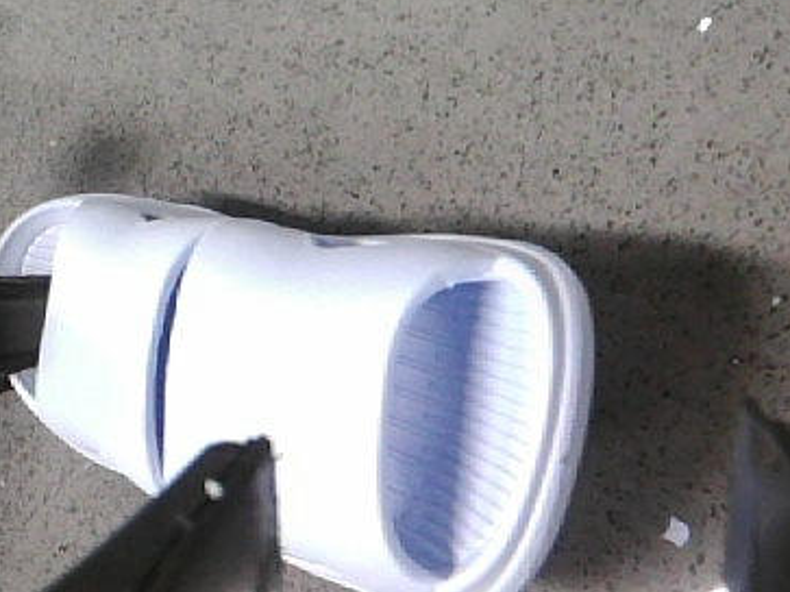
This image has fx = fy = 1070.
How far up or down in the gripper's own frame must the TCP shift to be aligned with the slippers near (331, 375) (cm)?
down by 6.3 centimeters
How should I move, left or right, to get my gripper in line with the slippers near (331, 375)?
left
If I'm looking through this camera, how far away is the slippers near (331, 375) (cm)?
27.5 centimeters
